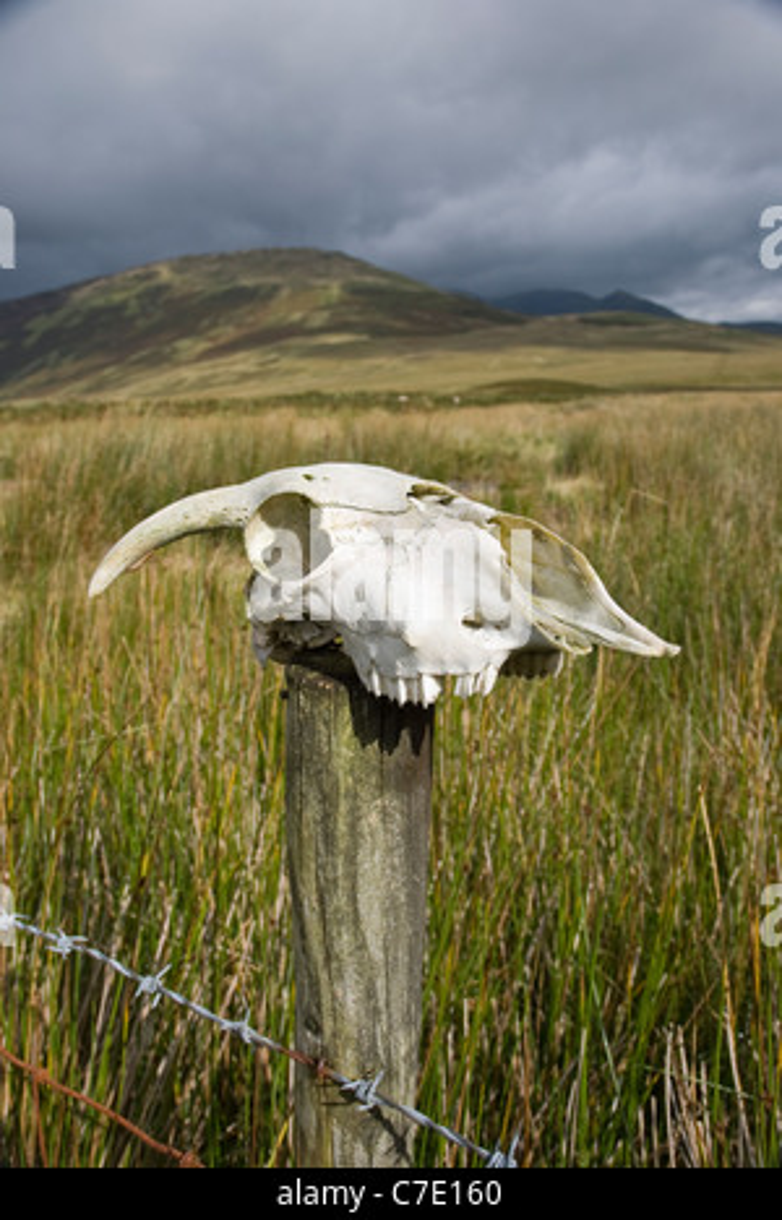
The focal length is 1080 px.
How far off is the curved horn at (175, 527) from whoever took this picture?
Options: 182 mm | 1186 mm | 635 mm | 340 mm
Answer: 635 mm
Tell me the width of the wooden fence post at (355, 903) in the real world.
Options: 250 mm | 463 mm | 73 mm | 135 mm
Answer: 73 mm
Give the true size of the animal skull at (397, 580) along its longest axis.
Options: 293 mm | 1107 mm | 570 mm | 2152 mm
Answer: 293 mm
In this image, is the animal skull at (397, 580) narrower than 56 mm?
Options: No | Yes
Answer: No
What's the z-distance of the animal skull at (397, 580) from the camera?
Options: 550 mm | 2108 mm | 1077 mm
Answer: 550 mm
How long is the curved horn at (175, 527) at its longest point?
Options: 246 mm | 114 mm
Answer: 114 mm
